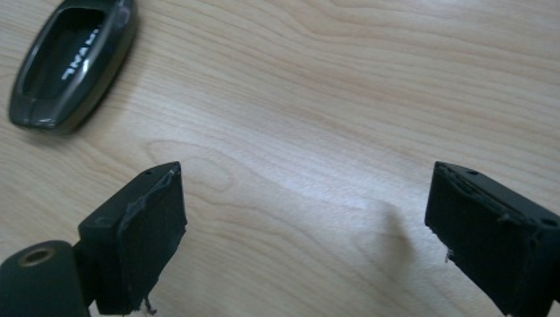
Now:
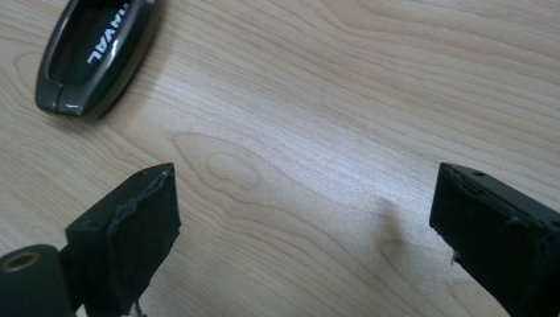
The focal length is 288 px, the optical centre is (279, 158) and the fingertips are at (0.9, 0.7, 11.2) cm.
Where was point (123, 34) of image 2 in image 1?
[96, 51]
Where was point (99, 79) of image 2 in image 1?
[72, 93]
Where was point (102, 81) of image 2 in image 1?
[75, 94]
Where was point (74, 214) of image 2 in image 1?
[46, 226]
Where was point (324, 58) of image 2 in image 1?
[291, 63]
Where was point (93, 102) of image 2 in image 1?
[66, 114]
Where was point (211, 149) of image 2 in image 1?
[184, 155]
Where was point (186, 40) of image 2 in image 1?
[160, 54]
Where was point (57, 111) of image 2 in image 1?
[30, 125]
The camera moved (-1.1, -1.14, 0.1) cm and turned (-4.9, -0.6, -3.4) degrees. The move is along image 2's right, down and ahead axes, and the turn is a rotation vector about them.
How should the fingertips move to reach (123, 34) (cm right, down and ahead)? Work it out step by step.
Match in image 1: (96, 51)
Lens distortion: small
Without the rotation = (96, 51) rotated by (4.9, 0.6, 3.4) degrees = (101, 12)
Shift in x = 101 - 123 = -22 px
Pixels from centre = 101 - 279 = -178 px
Depth = (focal length · move right - pixels from centre · move ahead) / shift = (288 · (-1.1) - (-178) · 0.1) / (-22) = (-316.8 - (-17.8)) / (-22) = -299 / (-22) = 13.6 cm
Right of the camera = (x - centre x) · depth / focal length = (123 - 279) · 13.6 / 288 = -7.4 cm
Down from the camera = (y - centre y) · depth / focal length = (34 - 158) · 13.6 / 288 = -5.9 cm
From the fingertips = (right, down, depth) - fingertips = (-7.4, -5.9, 13.6) - (0.9, 0.7, 11.2) = (-8.3, -6.6, 2.4) cm
Is that point where the fingertips would close? no
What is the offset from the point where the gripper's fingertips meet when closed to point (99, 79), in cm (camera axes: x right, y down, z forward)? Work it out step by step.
Match in image 1: (72, 93)
Lens distortion: small
Without the rotation = (72, 93) rotated by (4.9, 0.6, 3.4) degrees = (76, 55)
Shift in y = 55 - 79 = -24 px
Pixels from centre = 55 - 158 = -103 px
Depth = (focal length · move down - pixels from centre · move ahead) / shift = (288 · (-1.14) - (-103) · 0.1) / (-24) = (-328.32 - (-10.3)) / (-24) = -318.02 / (-24) = 13.3 cm
Right of the camera = (x - centre x) · depth / focal length = (99 - 279) · 13.3 / 288 = -8.3 cm
Down from the camera = (y - centre y) · depth / focal length = (79 - 158) · 13.3 / 288 = -3.6 cm
From the fingertips = (right, down, depth) - fingertips = (-8.3, -3.6, 13.3) - (0.9, 0.7, 11.2) = (-9.2, -4.3, 2.1) cm
Is that point where the fingertips would close? no
